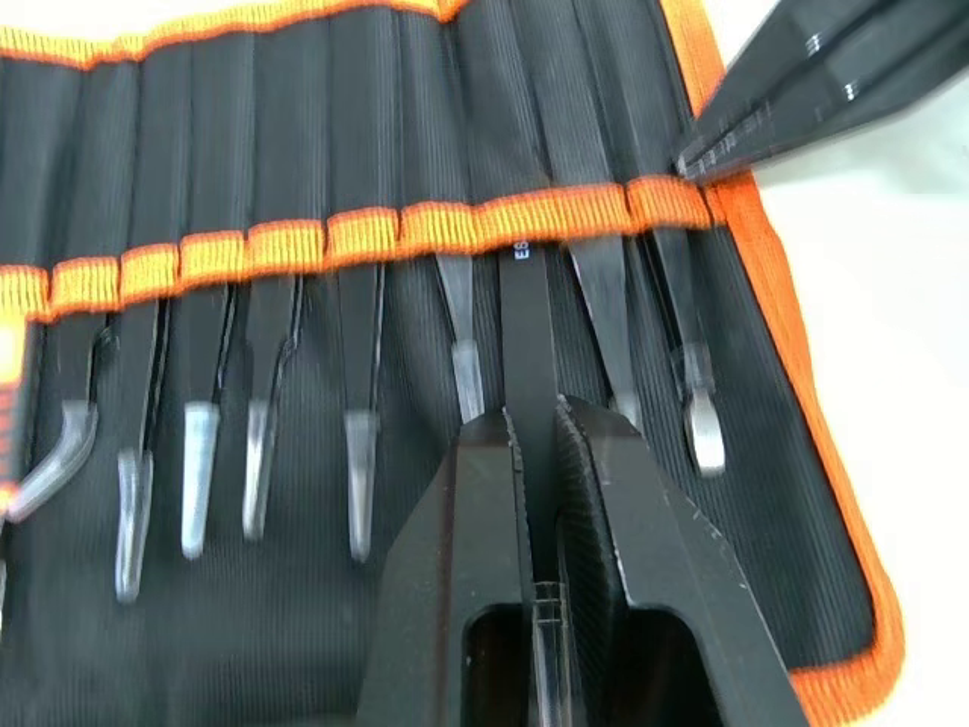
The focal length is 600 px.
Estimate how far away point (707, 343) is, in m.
0.118
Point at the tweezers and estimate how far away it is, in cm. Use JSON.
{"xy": [828, 67], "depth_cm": 11.3}
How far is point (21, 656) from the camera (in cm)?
11.2
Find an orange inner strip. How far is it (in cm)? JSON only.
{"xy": [839, 692], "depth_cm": 9.8}
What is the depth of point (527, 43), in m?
0.143
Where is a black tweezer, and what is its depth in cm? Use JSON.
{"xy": [274, 299], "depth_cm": 12.6}
